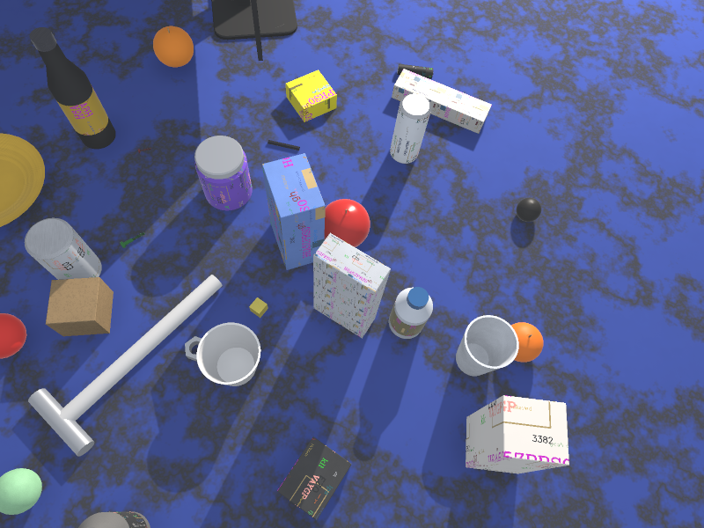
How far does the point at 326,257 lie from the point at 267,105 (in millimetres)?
474

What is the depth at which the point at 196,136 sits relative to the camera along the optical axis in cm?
100.0

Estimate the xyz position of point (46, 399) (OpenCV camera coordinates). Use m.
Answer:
(-0.435, 0.192, 0.771)

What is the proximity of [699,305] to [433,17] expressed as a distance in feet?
2.529

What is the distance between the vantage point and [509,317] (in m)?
0.893

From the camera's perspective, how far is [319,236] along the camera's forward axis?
2.725 feet

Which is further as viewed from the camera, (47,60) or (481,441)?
(47,60)

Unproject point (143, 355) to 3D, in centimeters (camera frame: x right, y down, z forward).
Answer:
(-31.2, 13.8, 81.4)

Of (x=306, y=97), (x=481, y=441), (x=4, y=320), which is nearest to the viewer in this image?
(x=481, y=441)

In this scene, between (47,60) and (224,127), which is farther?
(224,127)

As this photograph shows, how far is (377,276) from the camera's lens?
0.687 m

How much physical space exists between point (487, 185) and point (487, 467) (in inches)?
19.49

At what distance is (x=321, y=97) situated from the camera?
1.008m

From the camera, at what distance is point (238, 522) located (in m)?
0.744

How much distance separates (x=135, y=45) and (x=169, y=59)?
4.61 inches

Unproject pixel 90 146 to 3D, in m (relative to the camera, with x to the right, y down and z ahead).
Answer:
(-0.468, -0.210, 0.970)

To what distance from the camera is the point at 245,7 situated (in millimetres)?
1129

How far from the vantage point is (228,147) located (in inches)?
33.91

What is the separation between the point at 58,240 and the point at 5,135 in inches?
12.81

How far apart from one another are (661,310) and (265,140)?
0.755 meters

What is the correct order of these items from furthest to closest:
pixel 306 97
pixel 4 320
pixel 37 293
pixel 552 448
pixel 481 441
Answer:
pixel 306 97 → pixel 37 293 → pixel 4 320 → pixel 481 441 → pixel 552 448

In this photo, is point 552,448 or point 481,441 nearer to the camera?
point 552,448

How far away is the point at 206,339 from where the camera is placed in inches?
30.45
